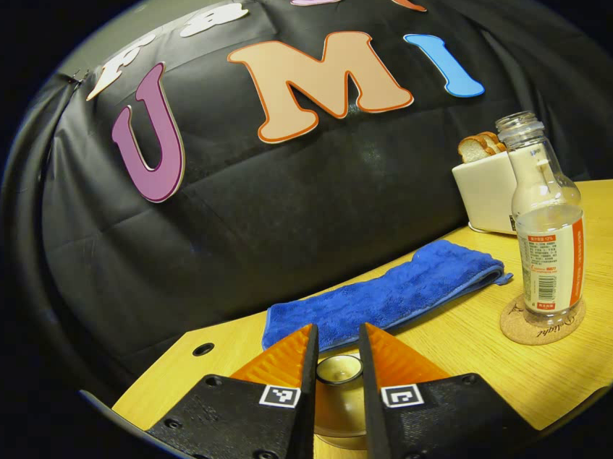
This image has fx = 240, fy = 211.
How far back is the folded blue towel at [383, 295] relative to the bench at [456, 367], as seen by the camera?
Roughly 133 millimeters farther from the camera.
What is the distance between the camera and the point at [321, 301]?
I'd say 331 millimeters.
The bench at [456, 367] is how far from the folded blue towel at [383, 295]?
roughly 142 millimeters
Calculate the distance from the point at [184, 209] to the point at [216, 94].
277 millimeters
How far apart are the point at [404, 385] and the point at [443, 115] in real space, point to point?
Around 549 millimeters.
how far apart the point at [321, 301] and the point at [195, 361]
Roughly 261 millimeters in a straight line.
